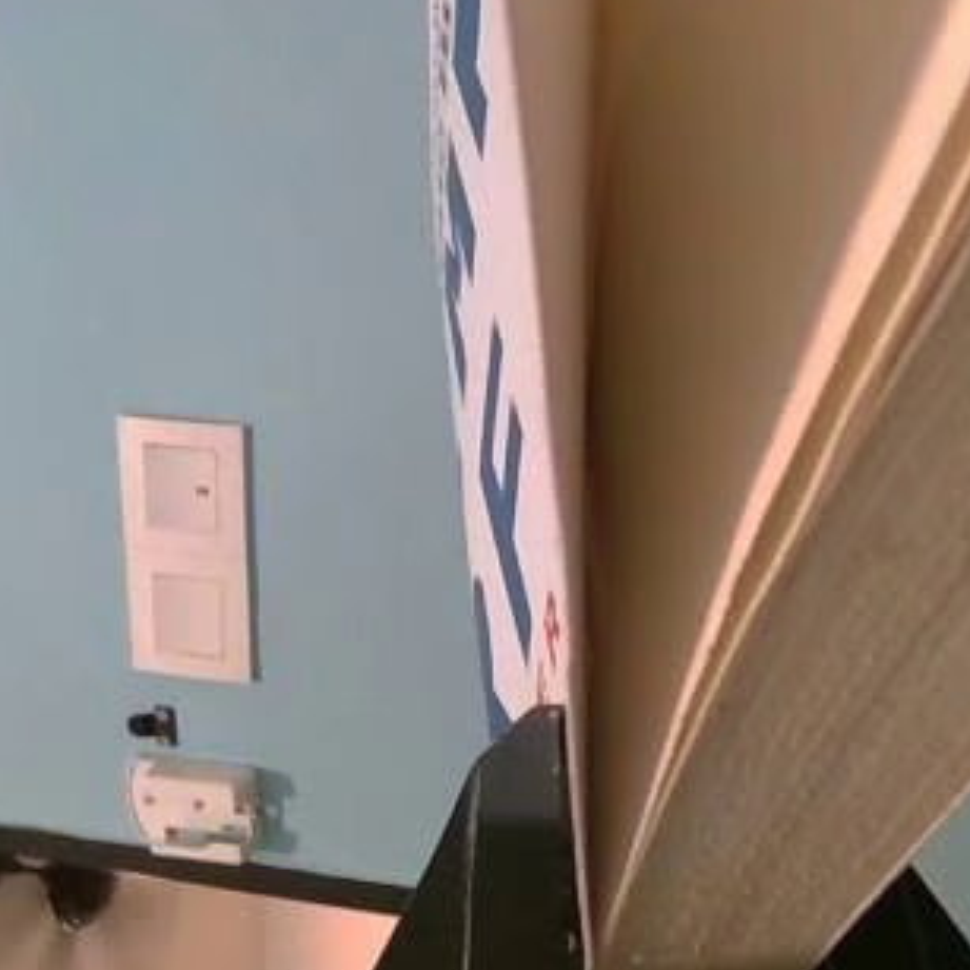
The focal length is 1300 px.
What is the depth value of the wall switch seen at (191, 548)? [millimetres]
756 millimetres
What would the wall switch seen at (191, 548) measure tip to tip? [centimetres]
15.2 centimetres
